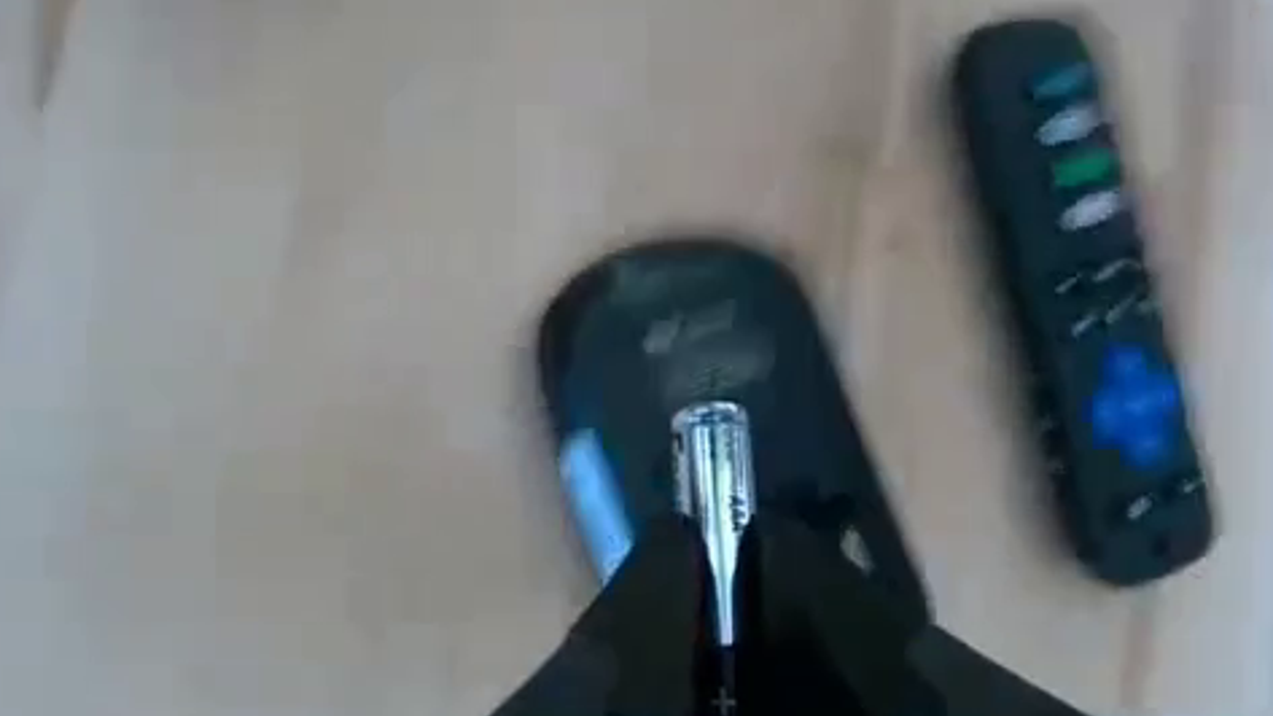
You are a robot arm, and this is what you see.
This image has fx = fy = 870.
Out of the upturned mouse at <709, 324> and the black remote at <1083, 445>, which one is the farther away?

black remote

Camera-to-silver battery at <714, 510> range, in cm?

9.8

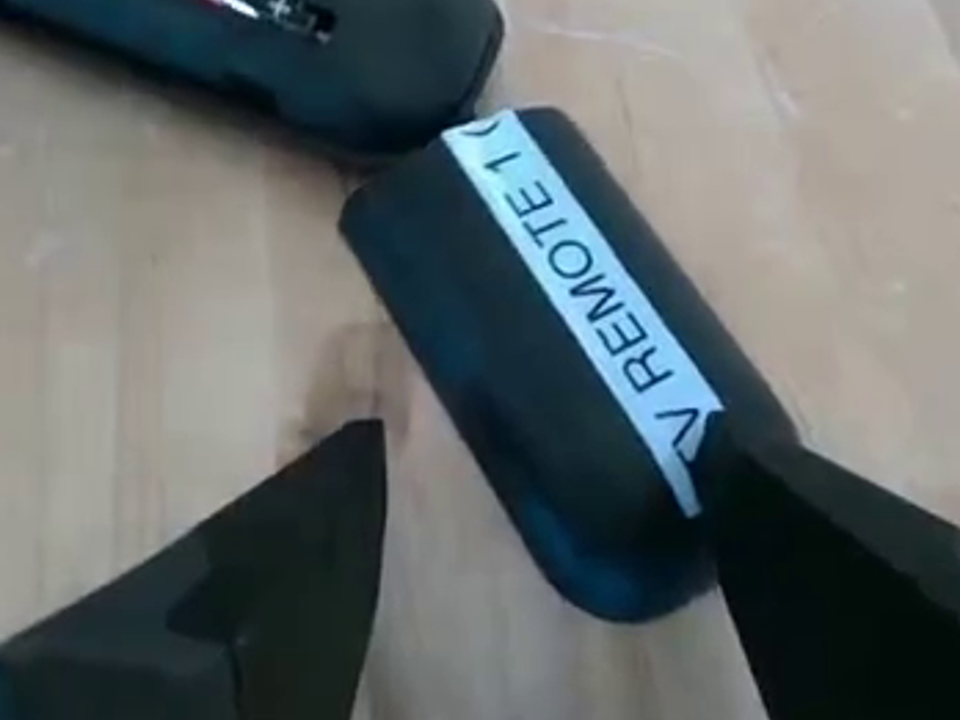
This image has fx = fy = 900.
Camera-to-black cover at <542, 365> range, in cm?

10.7

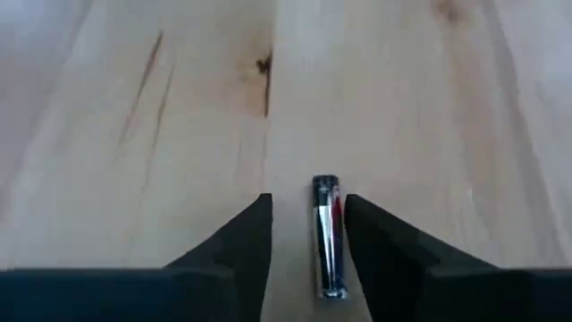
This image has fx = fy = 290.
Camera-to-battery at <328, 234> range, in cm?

9.1

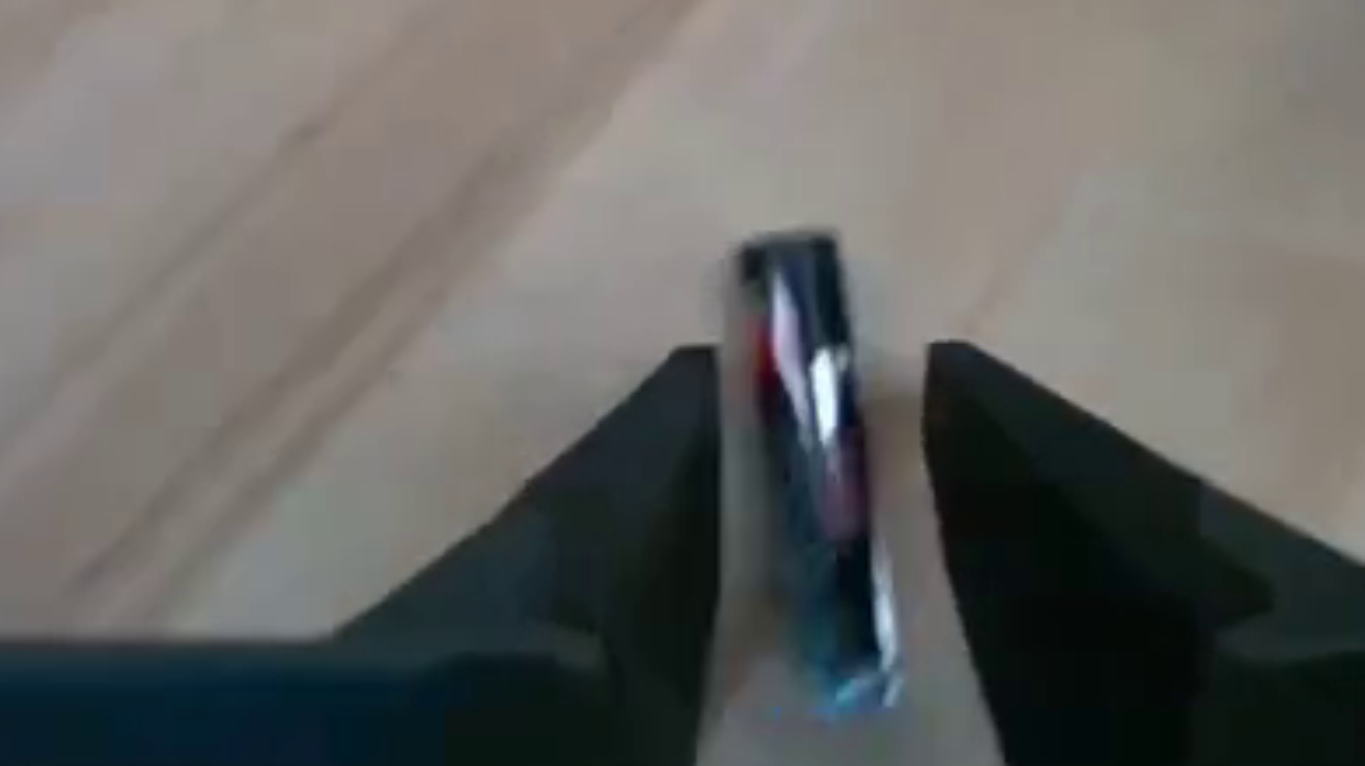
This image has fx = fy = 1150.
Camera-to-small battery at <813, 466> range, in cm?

9.6

